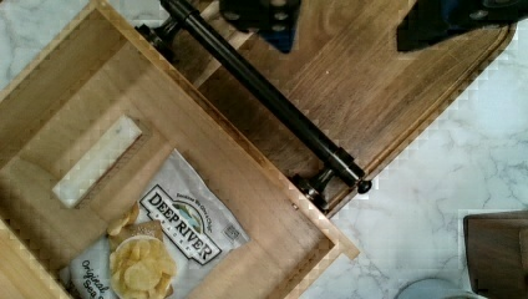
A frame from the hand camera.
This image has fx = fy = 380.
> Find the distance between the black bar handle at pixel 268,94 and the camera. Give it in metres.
0.391m
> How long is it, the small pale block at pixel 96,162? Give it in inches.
4.6in
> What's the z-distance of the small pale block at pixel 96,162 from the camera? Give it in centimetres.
42.4cm
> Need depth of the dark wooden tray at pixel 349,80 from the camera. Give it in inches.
18.0in
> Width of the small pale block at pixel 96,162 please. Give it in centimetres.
2.9cm
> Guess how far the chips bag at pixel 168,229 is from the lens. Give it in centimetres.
41.1cm
